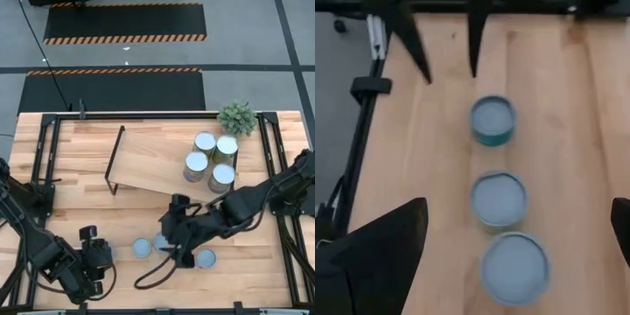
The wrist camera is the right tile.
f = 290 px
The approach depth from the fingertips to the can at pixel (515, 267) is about 113 millimetres.
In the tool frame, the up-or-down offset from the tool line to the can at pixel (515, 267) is 129 millimetres down.
